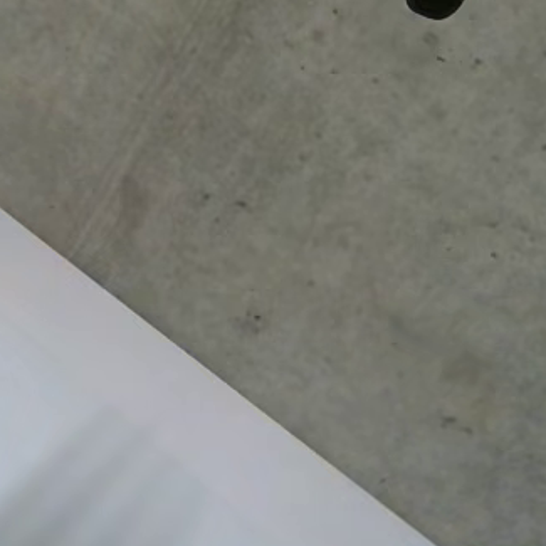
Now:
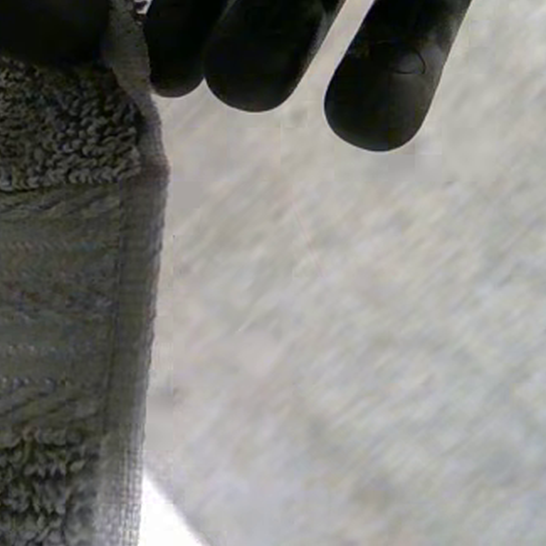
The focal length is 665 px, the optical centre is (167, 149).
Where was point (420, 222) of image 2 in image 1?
[456, 109]
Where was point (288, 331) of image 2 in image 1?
[351, 239]
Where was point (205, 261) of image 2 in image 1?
[260, 191]
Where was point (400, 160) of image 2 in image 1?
[424, 54]
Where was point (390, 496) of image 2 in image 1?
[479, 367]
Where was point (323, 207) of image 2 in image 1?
[360, 116]
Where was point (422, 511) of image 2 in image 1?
[511, 374]
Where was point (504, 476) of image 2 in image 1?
out of view
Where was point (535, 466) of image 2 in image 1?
out of view
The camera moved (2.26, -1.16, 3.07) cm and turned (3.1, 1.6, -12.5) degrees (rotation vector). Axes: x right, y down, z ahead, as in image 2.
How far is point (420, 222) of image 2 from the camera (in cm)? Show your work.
Match in image 1: (456, 109)
Lens distortion: small
Without the rotation = (456, 109) rotated by (-3.1, -1.6, 12.5) degrees = (432, 206)
Disparity in y = 206 - 222 = -16 px
Pixels from centre = 206 - 149 = 57 px
Depth = (focal length * move down - pixels from centre * move ahead) / disparity = (665 * (-1.16) - 57 * 3.07) / (-16) = (-771.4 - 174.99) / (-16) = -946.39 / (-16) = 59.1 cm
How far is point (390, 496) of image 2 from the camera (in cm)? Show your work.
Match in image 1: (479, 367)
Lens distortion: small
Without the rotation = (479, 367) rotated by (-3.1, -1.6, 12.5) degrees = (405, 466)
Disparity in y = 466 - 496 = -30 px
Pixels from centre = 466 - 149 = 317 px
Depth = (focal length * move down - pixels from centre * move ahead) / disparity = (665 * (-1.16) - 317 * 3.07) / (-30) = (-771.4 - 973.19) / (-30) = -1744.59 / (-30) = 58.2 cm
